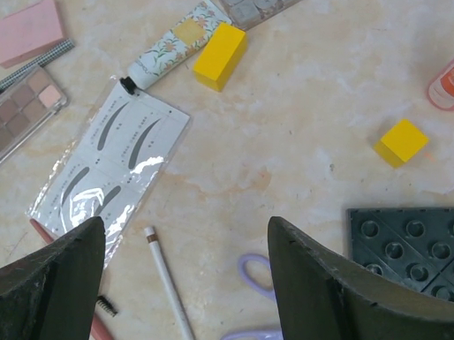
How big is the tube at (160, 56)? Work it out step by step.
Physical span ≈ 11.5 cm
Edge pixels: (124, 86), (219, 10)
Span in pixels = √((219 − 124)² + (86 − 10)²) = 122 px
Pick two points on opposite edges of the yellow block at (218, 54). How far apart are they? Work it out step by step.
Physical span ≈ 3.1 cm
Edge pixels: (205, 47), (236, 65)
Span in pixels = √((236 − 205)² + (65 − 47)²) = 36 px
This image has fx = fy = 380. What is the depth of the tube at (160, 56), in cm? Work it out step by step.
Depth = focal length × physical span ÷ span in pixels = 380 × 11.5 ÷ 122 = 35.8 cm
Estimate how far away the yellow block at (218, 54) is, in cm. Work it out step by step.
Depth = focal length × physical span ÷ span in pixels = 380 × 3.1 ÷ 36 = 32.7 cm
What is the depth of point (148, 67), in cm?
33.9
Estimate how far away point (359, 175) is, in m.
0.308
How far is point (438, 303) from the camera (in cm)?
7.1
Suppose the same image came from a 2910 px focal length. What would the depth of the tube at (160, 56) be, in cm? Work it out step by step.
Depth = focal length × physical span ÷ span in pixels = 2910 × 11.5 ÷ 122 = 274.3 cm
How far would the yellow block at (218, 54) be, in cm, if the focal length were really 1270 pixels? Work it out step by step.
Depth = focal length × physical span ÷ span in pixels = 1270 × 3.1 ÷ 36 = 109.4 cm
